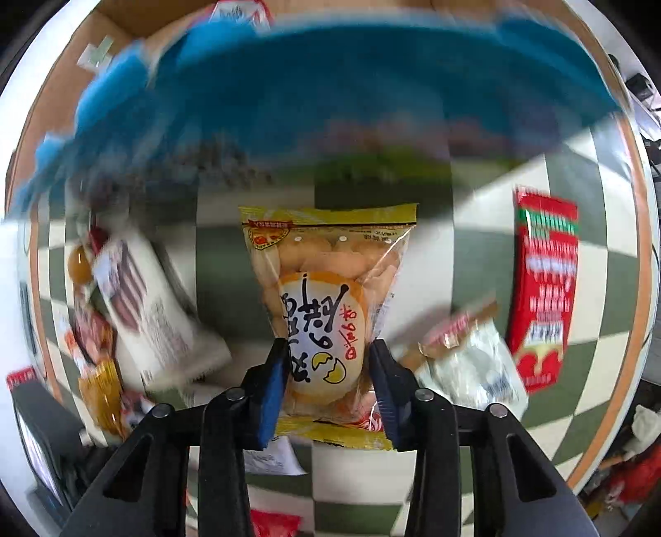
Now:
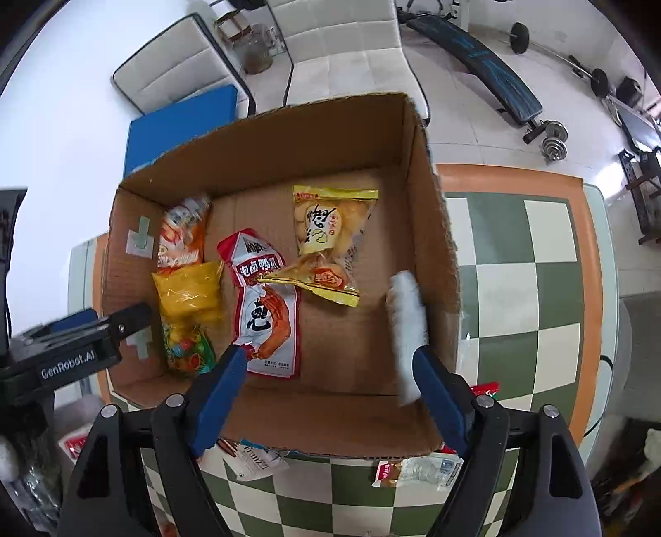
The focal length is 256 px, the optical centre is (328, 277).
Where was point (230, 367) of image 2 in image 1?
on the gripper
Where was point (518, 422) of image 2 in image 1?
on the gripper
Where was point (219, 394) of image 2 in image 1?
on the gripper
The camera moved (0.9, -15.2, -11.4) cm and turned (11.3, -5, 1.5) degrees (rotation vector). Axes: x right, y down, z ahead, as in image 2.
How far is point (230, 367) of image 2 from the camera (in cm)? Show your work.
Match in image 1: it moves with the camera, so can't triangulate
Depth ≈ 9.5 cm
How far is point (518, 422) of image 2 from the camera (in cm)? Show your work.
Match in image 1: it moves with the camera, so can't triangulate
Depth ≈ 5.8 cm
